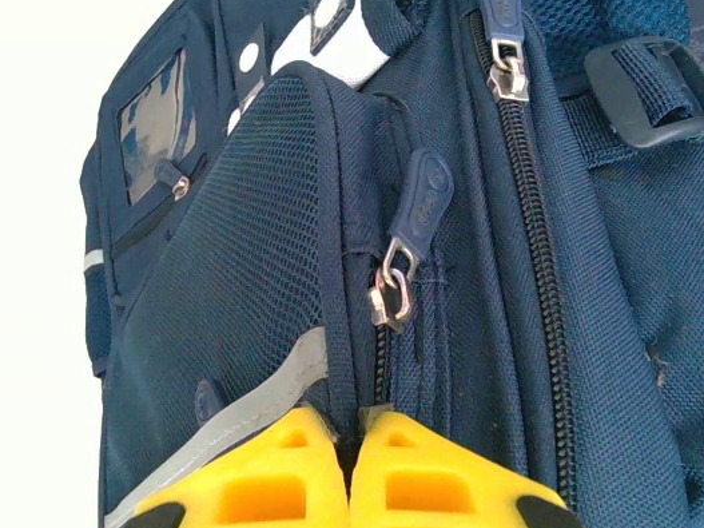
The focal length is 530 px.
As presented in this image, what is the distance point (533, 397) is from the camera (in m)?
0.11

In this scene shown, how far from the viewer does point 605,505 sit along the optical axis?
10.8cm

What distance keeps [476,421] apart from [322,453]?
4.9cm

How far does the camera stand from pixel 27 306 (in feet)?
1.35

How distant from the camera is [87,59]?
0.44 metres

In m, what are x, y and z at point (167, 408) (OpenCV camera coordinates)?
(-0.054, 0.042, 0.154)

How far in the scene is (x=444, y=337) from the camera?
0.12 metres

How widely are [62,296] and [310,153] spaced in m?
0.37

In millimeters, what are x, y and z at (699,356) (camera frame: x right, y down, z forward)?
(89, 24, 136)

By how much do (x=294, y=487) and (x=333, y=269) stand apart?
45 mm

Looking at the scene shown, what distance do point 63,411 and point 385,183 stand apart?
1.247ft

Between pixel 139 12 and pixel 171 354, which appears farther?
pixel 139 12

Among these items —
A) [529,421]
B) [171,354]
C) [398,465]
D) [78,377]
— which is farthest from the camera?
[78,377]

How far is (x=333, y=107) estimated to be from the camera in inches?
4.62

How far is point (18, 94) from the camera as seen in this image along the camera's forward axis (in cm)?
44.4

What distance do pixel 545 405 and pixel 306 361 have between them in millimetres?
49

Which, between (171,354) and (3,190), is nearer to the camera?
(171,354)

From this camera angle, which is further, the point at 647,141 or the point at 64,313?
the point at 64,313

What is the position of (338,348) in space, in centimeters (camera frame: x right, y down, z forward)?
(-0.3, 1.6, 9.8)

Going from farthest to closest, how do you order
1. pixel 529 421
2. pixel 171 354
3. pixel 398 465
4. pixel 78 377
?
pixel 78 377 > pixel 171 354 > pixel 529 421 > pixel 398 465

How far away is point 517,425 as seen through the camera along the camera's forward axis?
0.11 meters

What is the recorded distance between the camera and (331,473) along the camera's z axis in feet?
0.23

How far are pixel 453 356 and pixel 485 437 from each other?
18 mm
